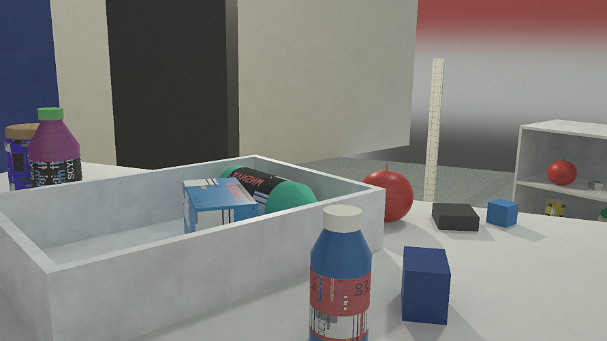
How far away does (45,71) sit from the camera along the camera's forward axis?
105.9 cm

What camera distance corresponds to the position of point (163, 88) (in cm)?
196.7

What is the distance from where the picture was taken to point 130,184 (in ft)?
2.215

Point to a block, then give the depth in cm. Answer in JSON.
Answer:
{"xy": [502, 213], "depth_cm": 72.3}

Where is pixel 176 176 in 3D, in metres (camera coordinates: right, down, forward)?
(-0.174, 0.008, 0.717)

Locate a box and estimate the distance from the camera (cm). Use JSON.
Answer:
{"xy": [455, 217], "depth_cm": 70.4}

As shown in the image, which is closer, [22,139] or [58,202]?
[58,202]

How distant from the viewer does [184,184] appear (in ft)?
2.056

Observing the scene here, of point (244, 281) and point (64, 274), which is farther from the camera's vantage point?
point (244, 281)

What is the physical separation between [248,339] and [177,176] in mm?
336

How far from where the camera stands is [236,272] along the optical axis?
49.7 cm

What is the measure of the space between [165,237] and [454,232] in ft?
1.241

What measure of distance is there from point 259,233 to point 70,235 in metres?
0.273

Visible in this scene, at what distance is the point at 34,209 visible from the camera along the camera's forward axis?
0.603 metres

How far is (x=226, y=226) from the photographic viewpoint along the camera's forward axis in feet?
1.595

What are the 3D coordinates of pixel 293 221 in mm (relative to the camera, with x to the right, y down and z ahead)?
(-10, 52, 534)

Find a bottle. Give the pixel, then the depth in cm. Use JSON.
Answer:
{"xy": [340, 278], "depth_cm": 39.3}

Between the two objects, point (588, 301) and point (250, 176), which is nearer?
point (588, 301)

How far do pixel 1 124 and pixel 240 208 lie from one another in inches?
26.32

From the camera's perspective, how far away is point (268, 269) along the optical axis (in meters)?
0.524
